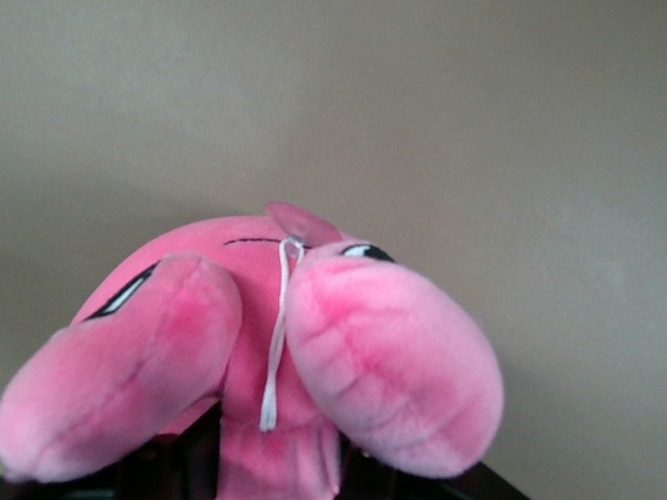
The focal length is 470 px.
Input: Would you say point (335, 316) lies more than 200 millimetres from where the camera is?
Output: No.
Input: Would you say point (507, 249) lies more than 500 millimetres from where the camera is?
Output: No.
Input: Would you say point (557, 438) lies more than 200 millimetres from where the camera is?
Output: Yes.
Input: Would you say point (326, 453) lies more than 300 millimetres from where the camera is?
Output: No.
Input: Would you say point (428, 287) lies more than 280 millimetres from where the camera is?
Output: No.
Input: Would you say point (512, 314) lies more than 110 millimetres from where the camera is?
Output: Yes.
